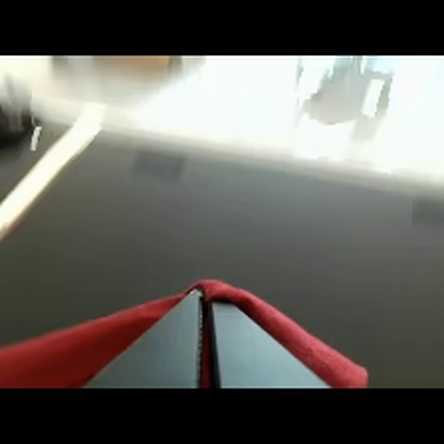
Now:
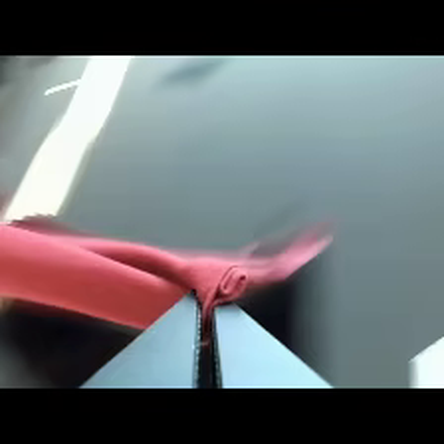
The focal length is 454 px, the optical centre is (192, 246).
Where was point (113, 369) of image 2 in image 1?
on the gripper
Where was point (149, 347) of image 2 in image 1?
on the gripper
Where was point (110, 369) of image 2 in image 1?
on the gripper
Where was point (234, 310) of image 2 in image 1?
on the gripper
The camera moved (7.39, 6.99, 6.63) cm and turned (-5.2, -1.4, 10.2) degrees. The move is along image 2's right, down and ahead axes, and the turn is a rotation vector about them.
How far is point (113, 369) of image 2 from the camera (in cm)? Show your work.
Match in image 1: it moves with the camera, so can't triangulate
Depth ≈ 10.6 cm
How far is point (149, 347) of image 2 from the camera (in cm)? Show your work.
Match in image 1: it moves with the camera, so can't triangulate
Depth ≈ 11.7 cm
